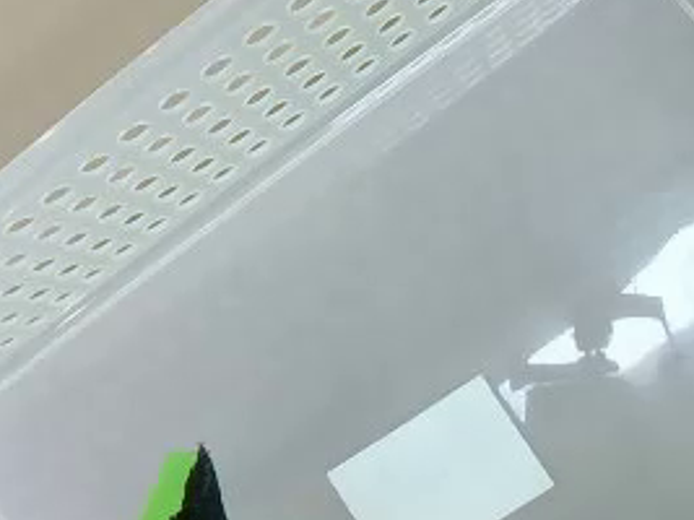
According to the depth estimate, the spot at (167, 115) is 20.6cm from the camera.
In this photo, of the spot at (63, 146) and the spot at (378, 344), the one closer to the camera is the spot at (63, 146).
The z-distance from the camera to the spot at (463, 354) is 24.4cm.
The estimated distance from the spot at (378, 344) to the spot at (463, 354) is 2.3cm.
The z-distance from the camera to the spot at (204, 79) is 20.2cm.
